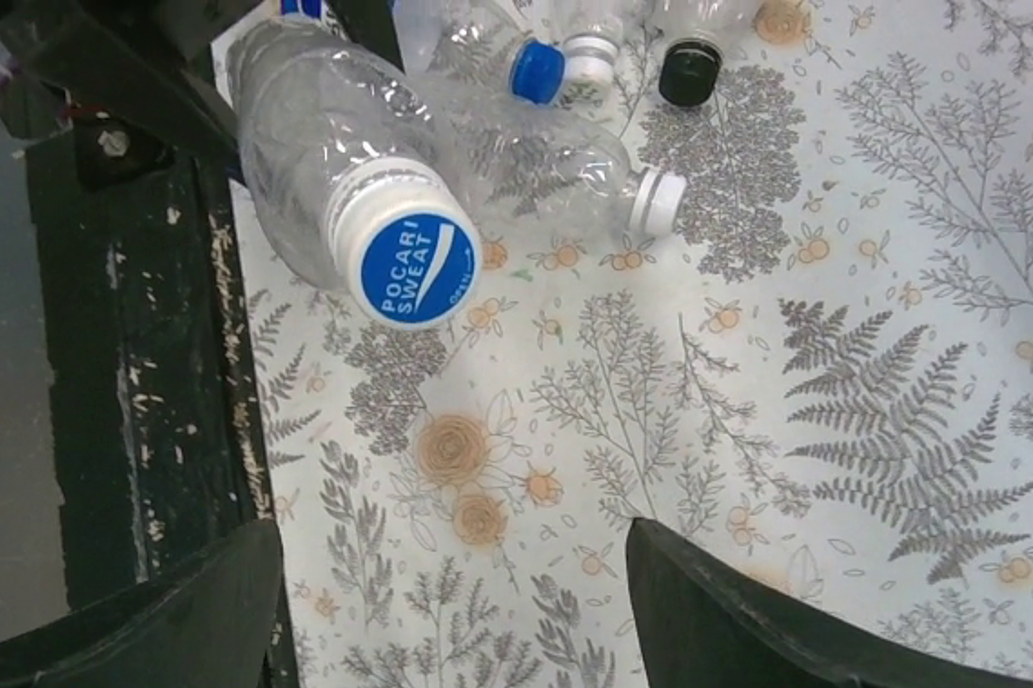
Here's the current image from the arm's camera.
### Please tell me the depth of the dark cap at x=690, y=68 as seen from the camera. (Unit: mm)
374 millimetres.

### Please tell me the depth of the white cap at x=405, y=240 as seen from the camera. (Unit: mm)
142 millimetres.

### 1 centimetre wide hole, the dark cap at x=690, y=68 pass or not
No.

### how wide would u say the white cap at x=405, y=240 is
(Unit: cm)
2.8 centimetres.

